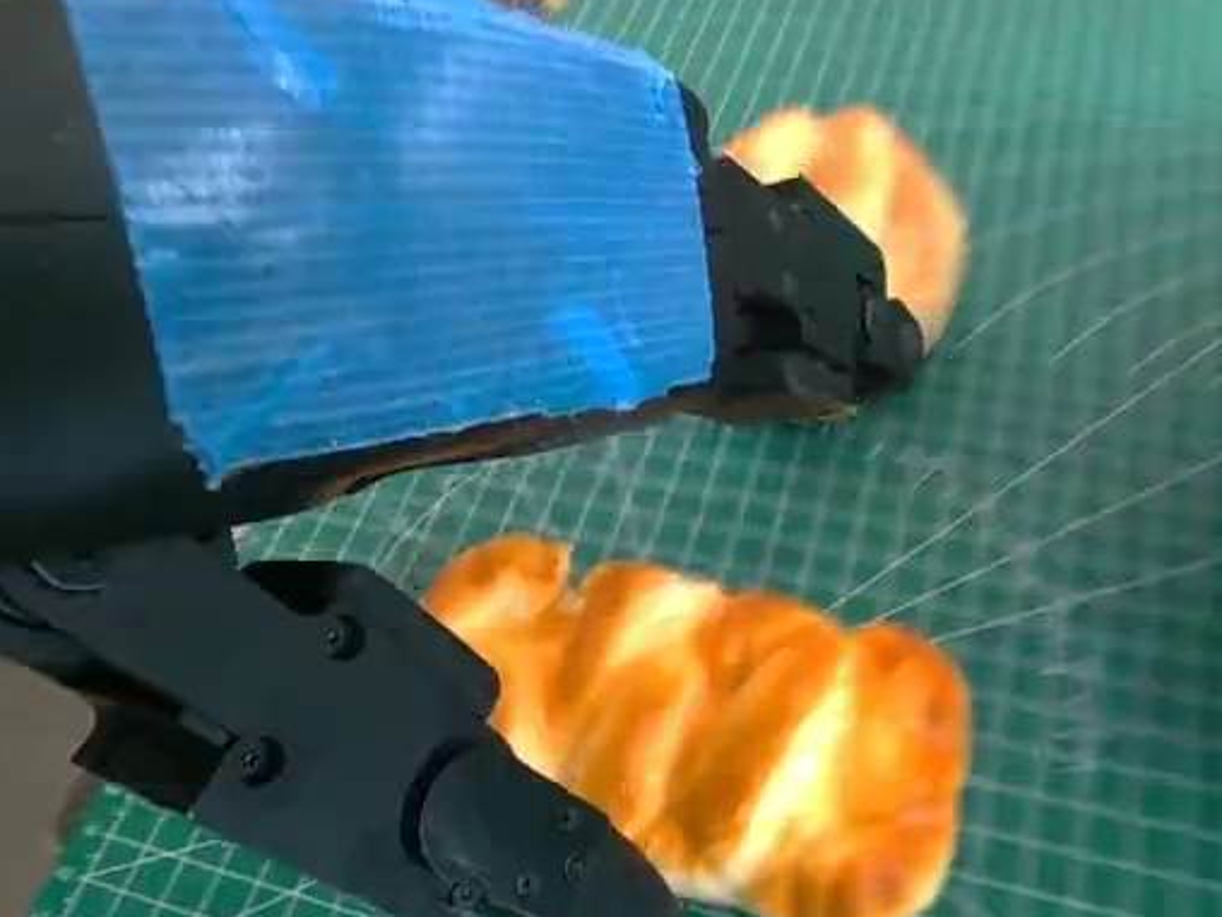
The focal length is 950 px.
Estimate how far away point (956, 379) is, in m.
0.249
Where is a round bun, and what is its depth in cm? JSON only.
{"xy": [879, 184], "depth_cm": 21.0}
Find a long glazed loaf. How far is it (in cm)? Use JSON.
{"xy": [737, 744], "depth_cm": 16.1}
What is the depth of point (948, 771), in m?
0.167
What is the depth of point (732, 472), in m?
0.241
